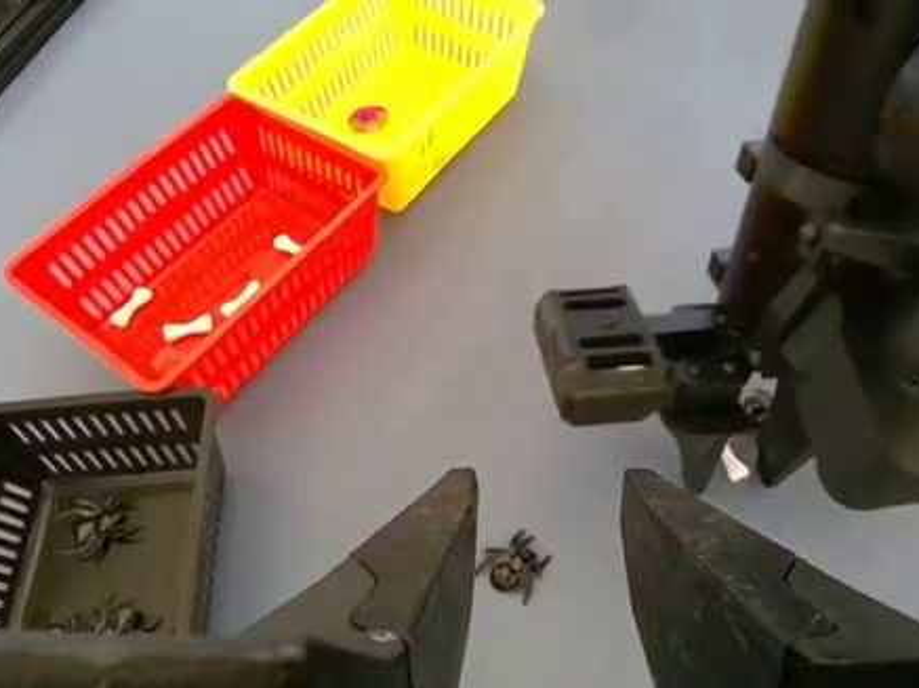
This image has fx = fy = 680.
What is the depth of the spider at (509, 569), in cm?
29.4
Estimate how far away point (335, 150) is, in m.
0.34
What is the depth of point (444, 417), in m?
0.33
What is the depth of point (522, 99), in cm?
43.1
